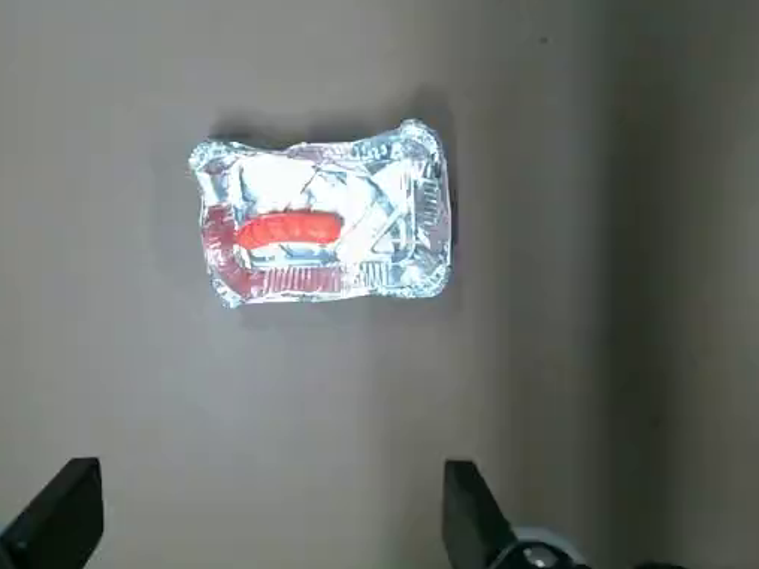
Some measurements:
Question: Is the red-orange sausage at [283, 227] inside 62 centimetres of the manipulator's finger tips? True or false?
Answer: true

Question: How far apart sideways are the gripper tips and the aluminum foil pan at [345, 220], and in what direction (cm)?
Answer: right: 3.8 centimetres

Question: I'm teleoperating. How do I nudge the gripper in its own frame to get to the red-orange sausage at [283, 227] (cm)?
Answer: left: 2.2 centimetres / up: 5.1 centimetres / forward: 41.2 centimetres

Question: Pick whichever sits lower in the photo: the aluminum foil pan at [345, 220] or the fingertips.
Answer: the fingertips

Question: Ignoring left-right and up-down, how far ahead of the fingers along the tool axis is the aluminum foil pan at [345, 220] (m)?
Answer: 0.416 metres

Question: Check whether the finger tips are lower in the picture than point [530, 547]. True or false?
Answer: false

